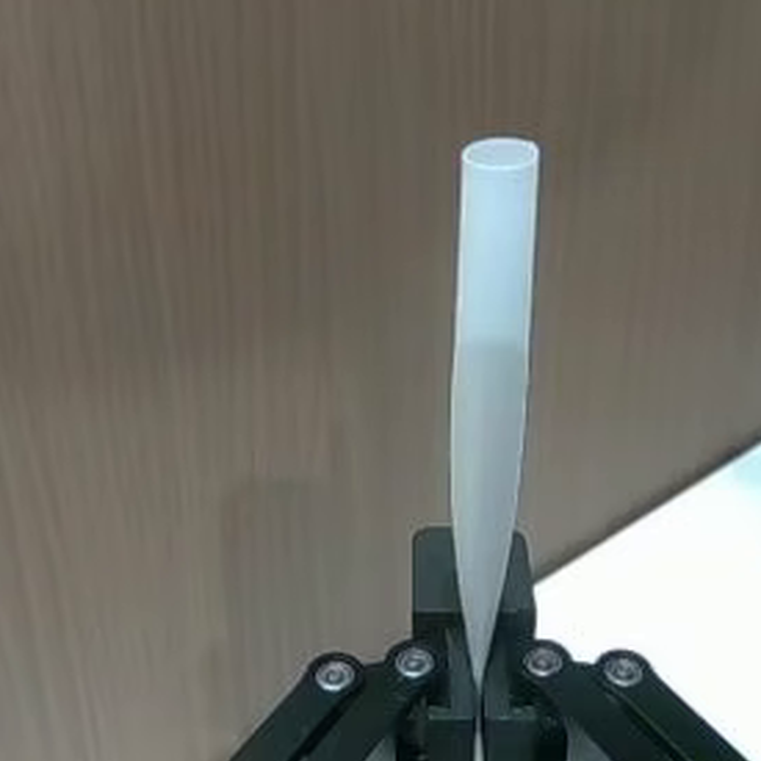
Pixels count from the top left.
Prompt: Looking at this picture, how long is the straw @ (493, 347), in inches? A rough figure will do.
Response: 3 in

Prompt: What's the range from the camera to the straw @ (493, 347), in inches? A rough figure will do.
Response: 6 in

